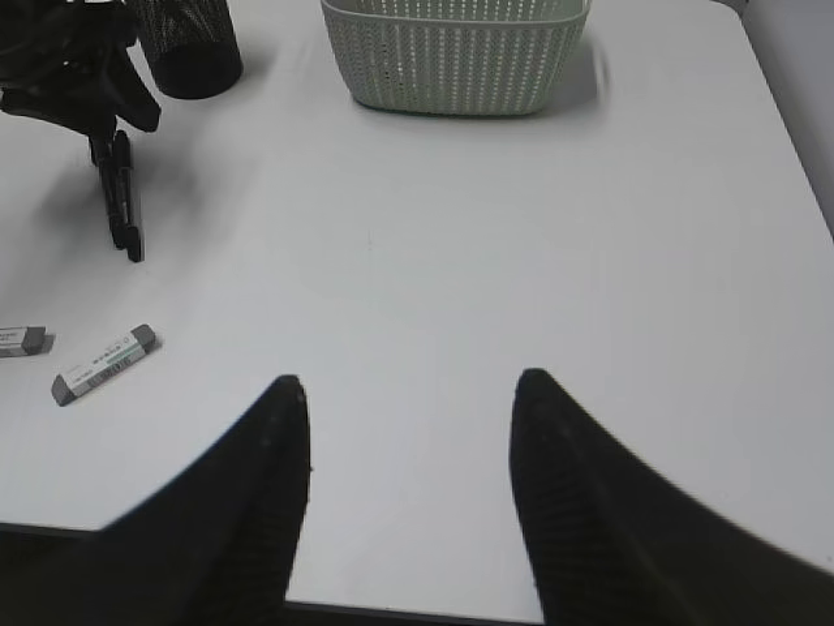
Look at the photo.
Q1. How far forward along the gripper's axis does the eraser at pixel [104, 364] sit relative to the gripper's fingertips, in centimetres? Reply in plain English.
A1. Moving straight along its axis, the tool tip reaches the level of the eraser at pixel [104, 364] after 22.4 cm.

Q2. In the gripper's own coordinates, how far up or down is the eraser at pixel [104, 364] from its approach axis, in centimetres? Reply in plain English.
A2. The TCP, moving up or down in the gripper's own frame to center on the eraser at pixel [104, 364], needs to go 11.9 cm down.

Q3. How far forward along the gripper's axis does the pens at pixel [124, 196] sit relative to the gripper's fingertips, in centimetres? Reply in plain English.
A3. Moving straight along its axis, the tool tip reaches the level of the pens at pixel [124, 196] after 34.8 cm.

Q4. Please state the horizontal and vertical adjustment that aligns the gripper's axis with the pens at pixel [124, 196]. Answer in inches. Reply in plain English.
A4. The alignment correction needed for the pens at pixel [124, 196] in the gripper frame is 7.8 in left and 2.2 in down.

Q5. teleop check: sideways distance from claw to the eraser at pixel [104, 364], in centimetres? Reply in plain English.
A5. The left-right offset of the eraser at pixel [104, 364] with respect to the end effector is 17.3 cm left.

